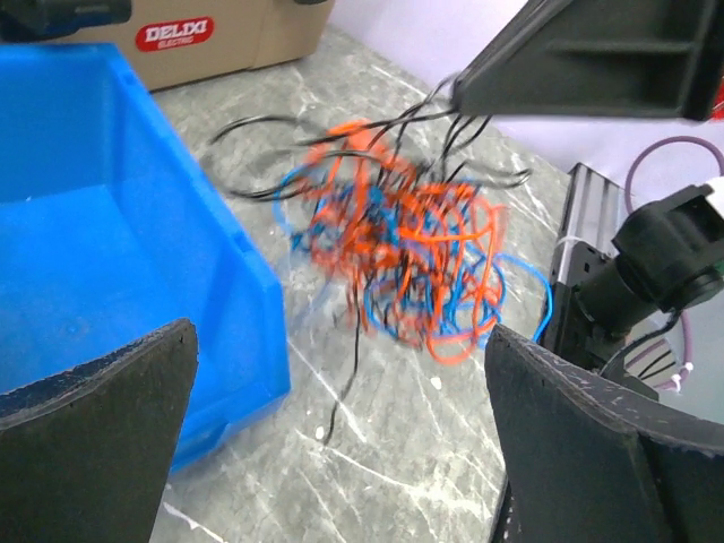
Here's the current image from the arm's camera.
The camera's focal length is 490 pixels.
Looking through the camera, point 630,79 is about 17.8cm away.
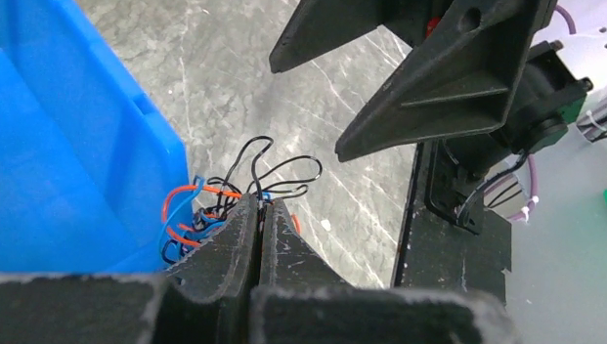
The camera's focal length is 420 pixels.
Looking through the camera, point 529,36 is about 16.5cm away.
